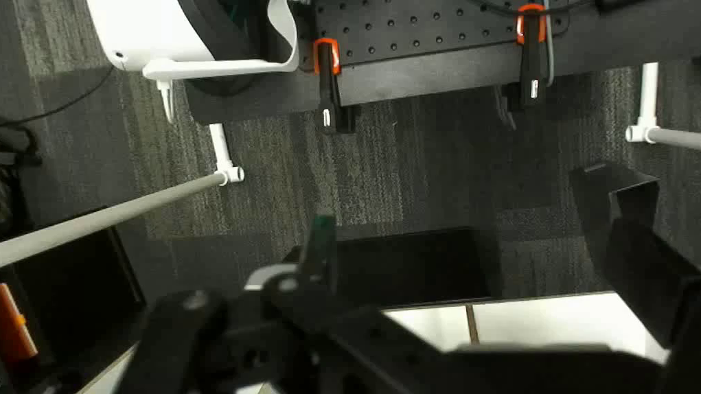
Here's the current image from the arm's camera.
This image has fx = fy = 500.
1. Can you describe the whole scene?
The camera looks down at a dark patterned floor, with blurry black robot parts in the foreground. At the top, two orange-and-black clamps grip the edge of a dark surface with holes in it, next to a white device. White pipes with fittings appear at the left and right, and white panels lie along the bottom.
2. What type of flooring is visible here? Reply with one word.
Carpet
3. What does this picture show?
It shows a downward view past dark, blurry robot parts to a carpeted floor, with a dark perforated surface that has two orange-and-black clamps on its edge.
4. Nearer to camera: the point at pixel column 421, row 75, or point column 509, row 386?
point column 509, row 386
